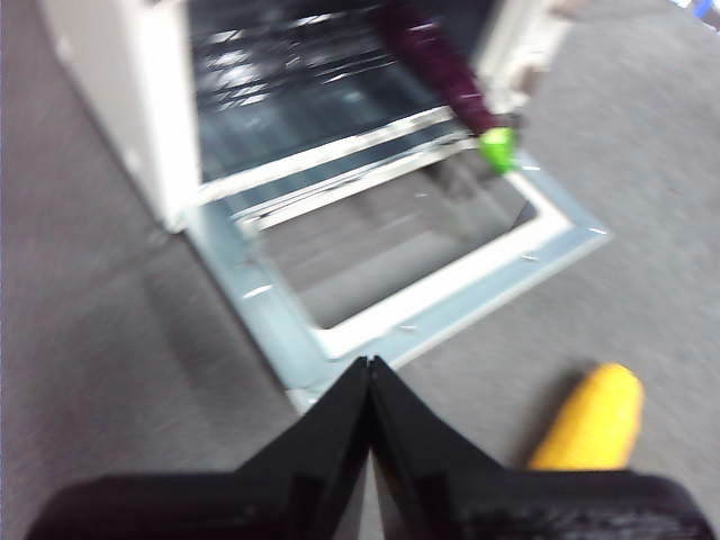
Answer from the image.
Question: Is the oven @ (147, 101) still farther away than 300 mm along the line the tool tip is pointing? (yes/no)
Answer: No.

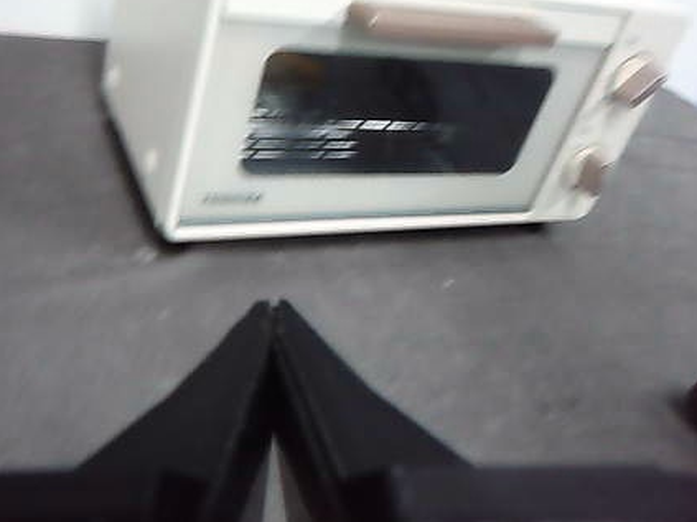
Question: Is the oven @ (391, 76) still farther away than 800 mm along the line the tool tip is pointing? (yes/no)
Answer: No.

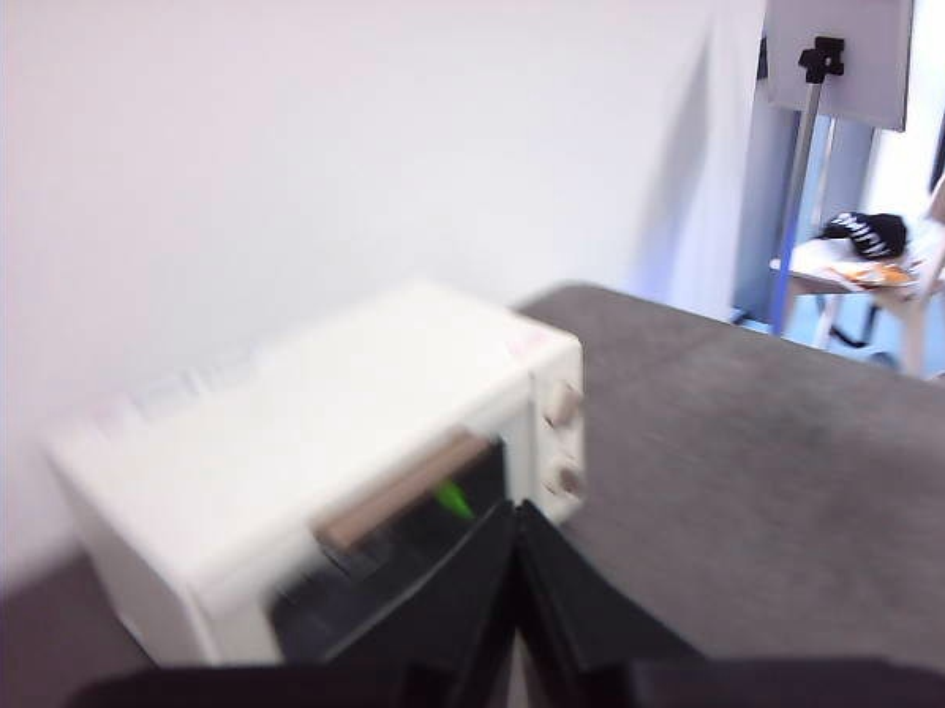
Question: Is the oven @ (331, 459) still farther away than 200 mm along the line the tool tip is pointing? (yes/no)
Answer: Yes.

